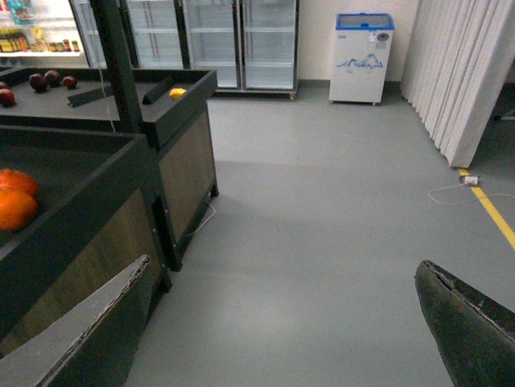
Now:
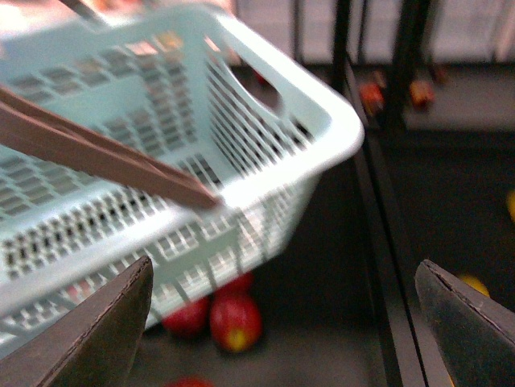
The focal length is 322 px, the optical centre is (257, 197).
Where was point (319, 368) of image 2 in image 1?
out of view
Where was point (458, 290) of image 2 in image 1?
on the gripper
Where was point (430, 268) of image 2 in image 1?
on the gripper
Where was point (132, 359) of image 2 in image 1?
on the gripper
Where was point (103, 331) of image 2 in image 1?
on the gripper
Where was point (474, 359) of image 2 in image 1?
on the gripper
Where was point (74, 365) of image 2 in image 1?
on the gripper
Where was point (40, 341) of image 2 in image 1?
on the gripper
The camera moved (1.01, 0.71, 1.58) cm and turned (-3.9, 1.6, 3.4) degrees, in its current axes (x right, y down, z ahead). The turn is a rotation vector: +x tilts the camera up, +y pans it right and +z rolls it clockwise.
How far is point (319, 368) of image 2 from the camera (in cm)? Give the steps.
Match in image 1: out of view, so can't triangulate
Depth by eye ≈ 44.6 cm
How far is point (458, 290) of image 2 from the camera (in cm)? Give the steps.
Match in image 1: it moves with the camera, so can't triangulate
Depth by eye ≈ 8.3 cm
